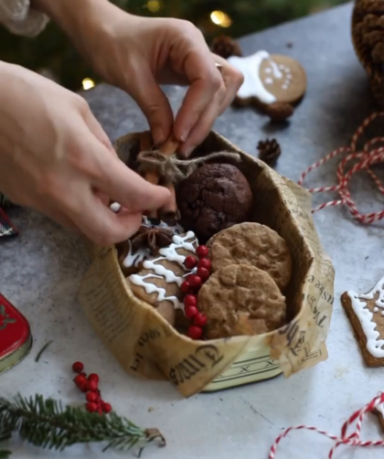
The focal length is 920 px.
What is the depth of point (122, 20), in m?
0.76
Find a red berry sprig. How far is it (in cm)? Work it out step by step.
Location: (194, 290)
Opposite edges: (192, 338), (199, 245)
Apparent span = sqrt((199 - 192)^2 + (338 - 245)^2) = 93 px
Actual span: about 6.9 cm
Depth = focal length * actual span / apparent span = 920 * 6.9 / 93 = 68.3 cm
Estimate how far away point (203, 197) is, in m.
0.72
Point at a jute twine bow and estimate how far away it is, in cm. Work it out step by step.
Location: (176, 165)
Opposite edges: (139, 166), (240, 159)
Apparent span = sqrt((240 - 139)^2 + (166 - 159)^2) = 101 px
Actual span: about 8.1 cm
Depth = focal length * actual span / apparent span = 920 * 8.1 / 101 = 73.8 cm
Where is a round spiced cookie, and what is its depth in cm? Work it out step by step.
Location: (240, 303)
Opposite edges: (198, 302), (284, 303)
Apparent span = sqrt((284 - 198)^2 + (303 - 302)^2) = 86 px
Actual span: about 6.2 cm
Depth = focal length * actual span / apparent span = 920 * 6.2 / 86 = 66.3 cm
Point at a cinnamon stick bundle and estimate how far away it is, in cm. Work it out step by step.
Location: (155, 179)
Opposite edges: (148, 133), (168, 223)
Apparent span = sqrt((168 - 148)^2 + (223 - 133)^2) = 92 px
Actual span: about 7.3 cm
Depth = focal length * actual span / apparent span = 920 * 7.3 / 92 = 73.0 cm
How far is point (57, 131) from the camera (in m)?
0.61
